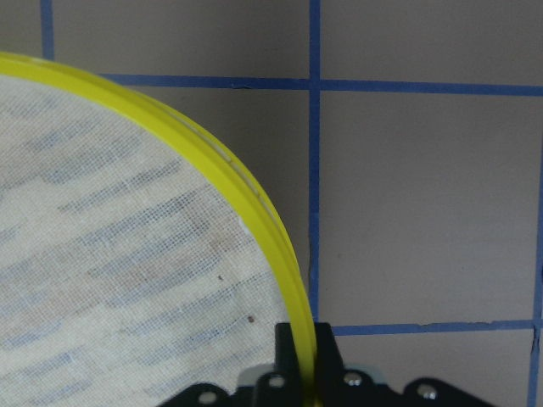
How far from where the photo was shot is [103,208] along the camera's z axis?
0.16 metres

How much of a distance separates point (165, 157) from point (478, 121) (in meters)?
0.34

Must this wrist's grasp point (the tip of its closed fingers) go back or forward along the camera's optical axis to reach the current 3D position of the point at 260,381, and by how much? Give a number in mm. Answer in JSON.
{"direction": "back", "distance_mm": 46}

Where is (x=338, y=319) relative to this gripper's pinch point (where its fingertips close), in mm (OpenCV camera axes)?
(50, 56, 226)

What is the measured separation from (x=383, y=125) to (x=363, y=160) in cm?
3.8

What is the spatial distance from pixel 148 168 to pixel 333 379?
9.9 centimetres

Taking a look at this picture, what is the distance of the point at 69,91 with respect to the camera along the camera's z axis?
117 millimetres

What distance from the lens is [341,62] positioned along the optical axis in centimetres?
36.1

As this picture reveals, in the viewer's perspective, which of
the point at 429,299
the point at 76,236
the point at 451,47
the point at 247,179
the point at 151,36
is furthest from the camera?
the point at 429,299

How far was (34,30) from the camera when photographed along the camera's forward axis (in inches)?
13.20

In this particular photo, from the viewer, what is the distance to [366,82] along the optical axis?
365mm

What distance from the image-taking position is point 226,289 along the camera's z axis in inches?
6.23

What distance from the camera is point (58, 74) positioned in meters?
0.12

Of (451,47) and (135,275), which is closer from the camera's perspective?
(135,275)

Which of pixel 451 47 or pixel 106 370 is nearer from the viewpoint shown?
pixel 106 370

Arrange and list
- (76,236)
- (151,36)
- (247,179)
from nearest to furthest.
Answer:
(247,179) → (76,236) → (151,36)

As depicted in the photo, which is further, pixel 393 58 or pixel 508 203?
pixel 508 203

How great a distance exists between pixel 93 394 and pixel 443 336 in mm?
344

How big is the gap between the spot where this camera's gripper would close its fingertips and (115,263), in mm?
84

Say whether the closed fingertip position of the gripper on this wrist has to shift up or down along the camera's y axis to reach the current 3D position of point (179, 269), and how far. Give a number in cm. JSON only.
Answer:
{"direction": "up", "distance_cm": 3.2}

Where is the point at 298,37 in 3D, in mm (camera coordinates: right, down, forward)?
(20, -148, 355)

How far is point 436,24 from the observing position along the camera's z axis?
365 millimetres

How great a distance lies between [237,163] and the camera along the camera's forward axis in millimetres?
146

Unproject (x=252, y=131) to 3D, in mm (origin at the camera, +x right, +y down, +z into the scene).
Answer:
(-22, -64, 360)

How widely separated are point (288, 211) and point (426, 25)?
0.708ft

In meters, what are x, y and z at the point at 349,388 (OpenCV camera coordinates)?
(0.020, 0.052, 0.109)

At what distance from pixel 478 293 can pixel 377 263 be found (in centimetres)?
11.2
